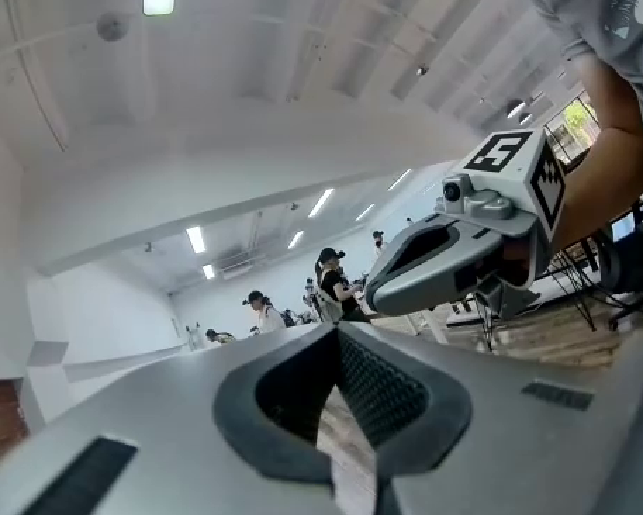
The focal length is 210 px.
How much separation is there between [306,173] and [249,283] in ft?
16.41

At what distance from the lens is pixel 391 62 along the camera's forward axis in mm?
2361

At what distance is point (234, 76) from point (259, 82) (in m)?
0.31

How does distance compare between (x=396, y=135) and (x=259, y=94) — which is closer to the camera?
(x=259, y=94)

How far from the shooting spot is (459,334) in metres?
2.19

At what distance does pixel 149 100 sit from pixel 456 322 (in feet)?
13.33

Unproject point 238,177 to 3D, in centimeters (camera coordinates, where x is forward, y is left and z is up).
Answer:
(170.5, 73.3, 67.4)

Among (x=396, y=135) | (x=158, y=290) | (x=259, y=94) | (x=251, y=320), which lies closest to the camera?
(x=259, y=94)

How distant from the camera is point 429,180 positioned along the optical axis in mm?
5740

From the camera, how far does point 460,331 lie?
7.279 ft

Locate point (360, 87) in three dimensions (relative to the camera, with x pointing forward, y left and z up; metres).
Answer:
(2.511, -0.576, 2.505)

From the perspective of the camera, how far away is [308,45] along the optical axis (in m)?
1.52

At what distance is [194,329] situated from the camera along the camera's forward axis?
18.071 ft

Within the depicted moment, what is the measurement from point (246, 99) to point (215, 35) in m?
0.78

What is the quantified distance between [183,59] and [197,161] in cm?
101.0

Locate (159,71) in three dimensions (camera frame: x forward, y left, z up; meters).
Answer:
(1.195, 1.510, 1.589)

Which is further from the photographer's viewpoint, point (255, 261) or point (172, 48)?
point (255, 261)

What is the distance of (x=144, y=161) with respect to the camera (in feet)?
4.51

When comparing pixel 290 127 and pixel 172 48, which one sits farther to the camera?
pixel 290 127

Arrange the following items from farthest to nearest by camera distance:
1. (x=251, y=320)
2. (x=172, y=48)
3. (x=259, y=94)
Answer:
(x=251, y=320) > (x=259, y=94) > (x=172, y=48)

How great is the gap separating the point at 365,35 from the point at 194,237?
382.4cm

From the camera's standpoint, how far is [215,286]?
5.96m

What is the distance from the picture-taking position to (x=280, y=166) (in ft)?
6.25
